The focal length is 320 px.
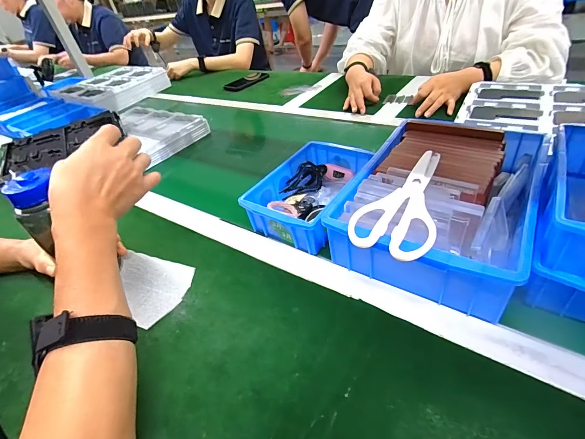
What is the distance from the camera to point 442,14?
2.723 feet

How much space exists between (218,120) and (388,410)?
4.921 feet

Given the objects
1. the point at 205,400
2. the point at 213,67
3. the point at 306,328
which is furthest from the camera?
the point at 213,67

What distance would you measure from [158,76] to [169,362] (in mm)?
1170

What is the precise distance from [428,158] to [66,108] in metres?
1.165

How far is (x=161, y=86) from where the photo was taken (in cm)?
119.3

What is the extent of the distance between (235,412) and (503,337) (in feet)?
0.877

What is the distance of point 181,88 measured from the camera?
1228mm

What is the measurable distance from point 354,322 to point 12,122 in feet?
3.992

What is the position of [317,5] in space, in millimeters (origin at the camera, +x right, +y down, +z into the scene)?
(121, -1024, 1489)

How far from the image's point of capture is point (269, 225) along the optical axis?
17.96 inches

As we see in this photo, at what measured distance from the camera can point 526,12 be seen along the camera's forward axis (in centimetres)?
71.0

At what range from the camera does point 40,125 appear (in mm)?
918

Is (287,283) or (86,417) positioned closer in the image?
(86,417)

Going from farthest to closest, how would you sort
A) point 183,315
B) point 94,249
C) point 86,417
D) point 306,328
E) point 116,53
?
point 116,53, point 183,315, point 306,328, point 94,249, point 86,417

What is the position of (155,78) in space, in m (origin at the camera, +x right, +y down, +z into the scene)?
(-0.519, -0.538, 1.191)

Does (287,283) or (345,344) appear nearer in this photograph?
(345,344)

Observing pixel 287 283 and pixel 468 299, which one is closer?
pixel 468 299

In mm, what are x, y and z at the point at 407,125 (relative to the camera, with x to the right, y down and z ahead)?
(183, -150, 495)

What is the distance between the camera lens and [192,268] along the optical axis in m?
0.451

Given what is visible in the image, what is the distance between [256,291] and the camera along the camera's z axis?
399 mm

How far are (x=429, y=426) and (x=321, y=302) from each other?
153mm

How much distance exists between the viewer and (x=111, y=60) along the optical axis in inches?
69.25
